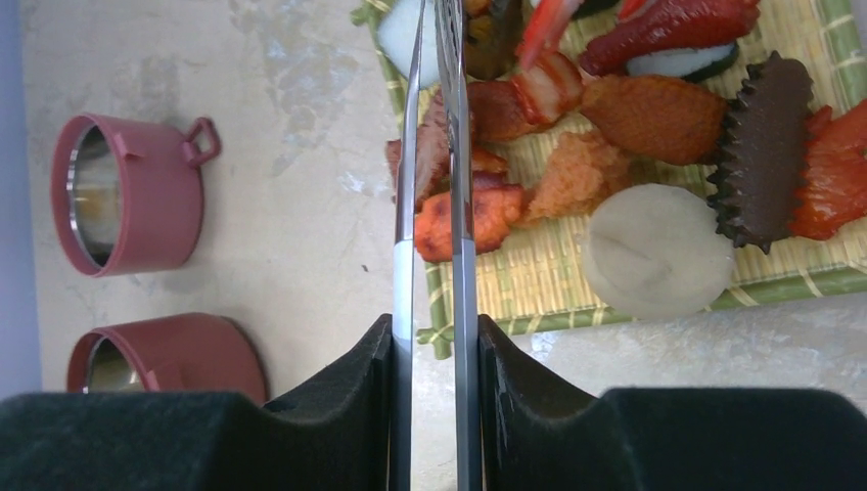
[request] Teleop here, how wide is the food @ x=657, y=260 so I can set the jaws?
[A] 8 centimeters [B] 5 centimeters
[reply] [B]
